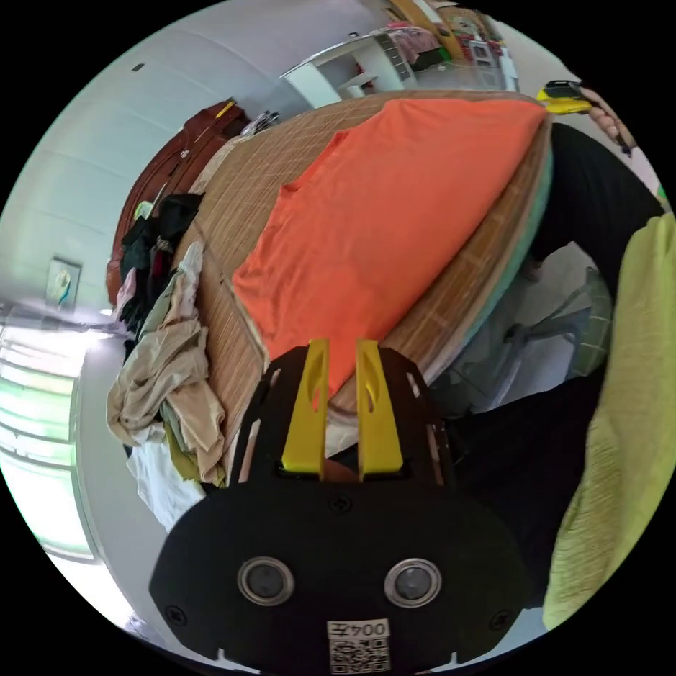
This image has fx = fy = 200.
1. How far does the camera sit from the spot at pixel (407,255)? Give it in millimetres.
233 mm
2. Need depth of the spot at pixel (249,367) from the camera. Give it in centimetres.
41.1 cm
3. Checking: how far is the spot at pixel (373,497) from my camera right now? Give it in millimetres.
46 mm
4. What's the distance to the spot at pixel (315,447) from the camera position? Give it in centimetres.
6.5 cm
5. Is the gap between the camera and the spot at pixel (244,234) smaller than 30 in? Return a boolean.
true
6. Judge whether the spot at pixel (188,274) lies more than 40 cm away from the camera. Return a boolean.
true
